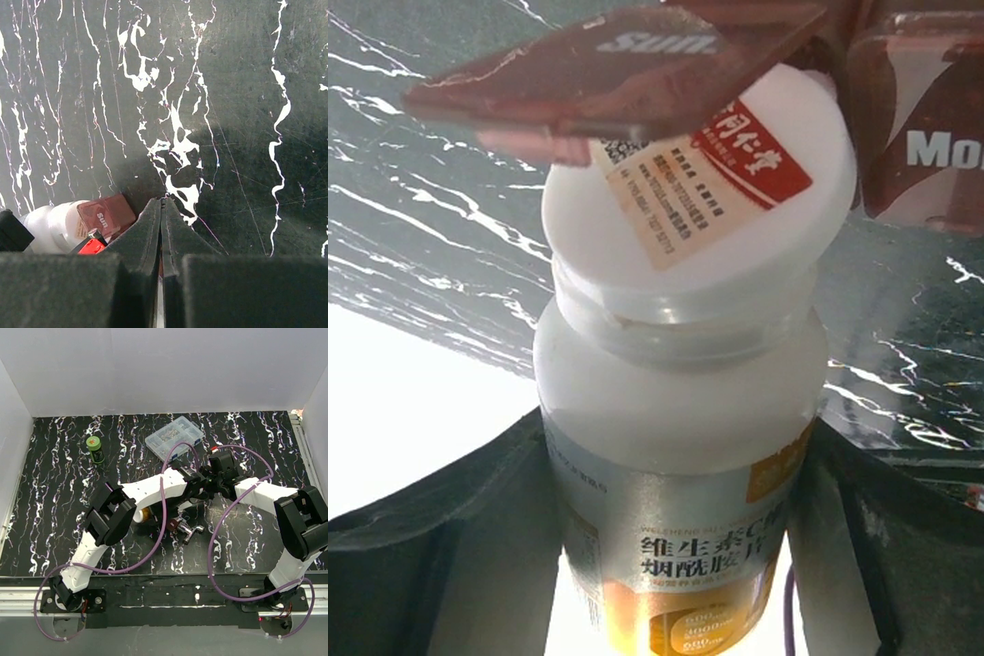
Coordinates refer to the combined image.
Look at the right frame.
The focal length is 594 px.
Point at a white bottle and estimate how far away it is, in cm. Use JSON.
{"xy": [677, 367], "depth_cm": 8.5}
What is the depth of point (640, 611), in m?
0.117
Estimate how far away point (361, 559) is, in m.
0.049
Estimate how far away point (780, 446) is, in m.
0.093
